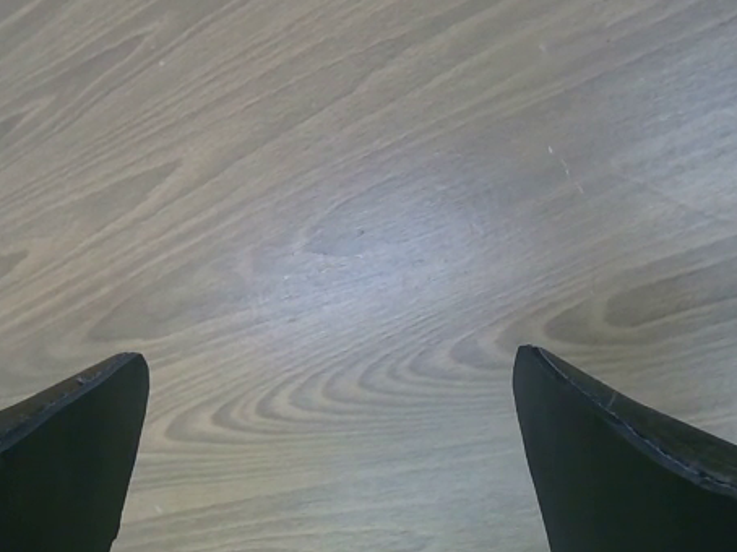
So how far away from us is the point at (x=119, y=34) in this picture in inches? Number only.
13.6
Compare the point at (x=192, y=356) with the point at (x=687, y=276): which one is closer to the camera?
point at (x=687, y=276)
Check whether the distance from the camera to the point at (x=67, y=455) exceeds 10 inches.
no
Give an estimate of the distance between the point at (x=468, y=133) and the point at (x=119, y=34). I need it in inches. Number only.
8.2
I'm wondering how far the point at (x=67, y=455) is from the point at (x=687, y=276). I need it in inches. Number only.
8.4
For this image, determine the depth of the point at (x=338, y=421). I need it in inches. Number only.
11.9
